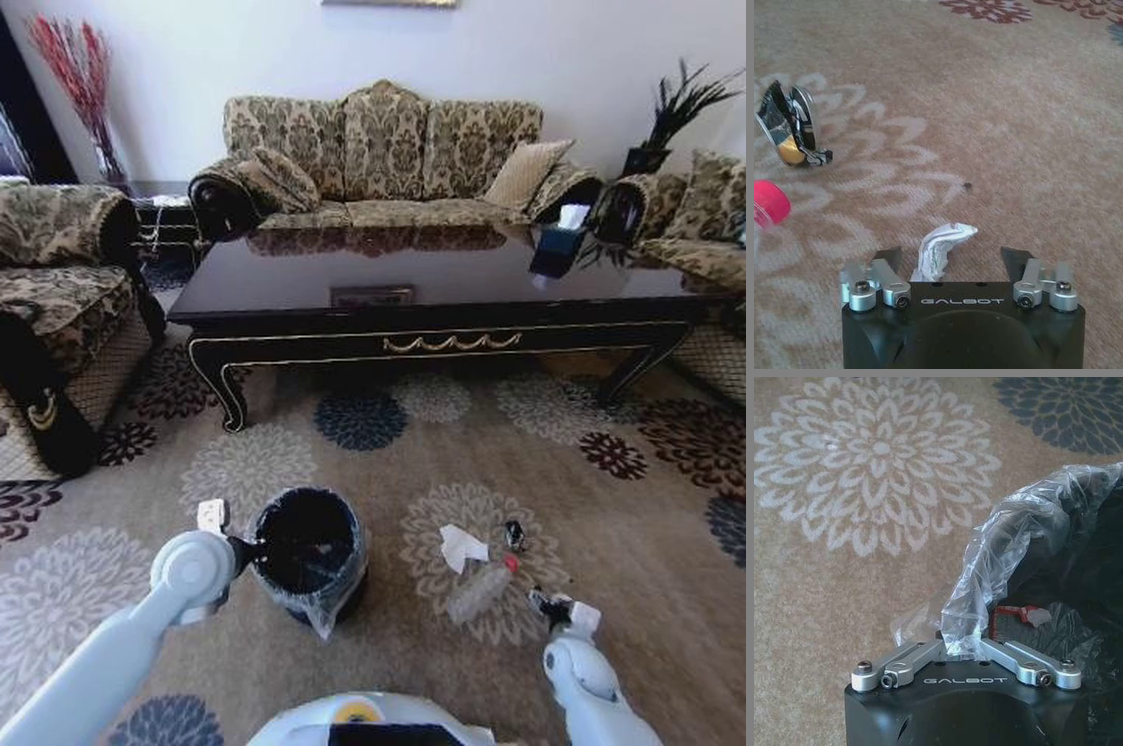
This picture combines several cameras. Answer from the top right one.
Please determine whether the small crumpled white scrap at (941, 249) is closer to the camera than the surface at (1079, 236). Answer yes or no. Yes.
What distance separates the surface at (957, 119) from the camera, in cm? Number only. 35.1
Find the real distance, not the image one, between the small crumpled white scrap at (941, 249) and the surface at (988, 269). Answer in cm. Number only. 3.8
How much distance separates the camera from the surface at (988, 269), in cm? Number only. 22.3
Can you estimate how far the surface at (1060, 77) is from the surface at (957, 119), in cm? Number only. 21.7
Tell me the depth offset from the surface at (1028, 153) to the surface at (1060, 77). Answer in cm. Number only. 13.8
What is the depth value of the surface at (816, 95), in cm? Number only. 35.1
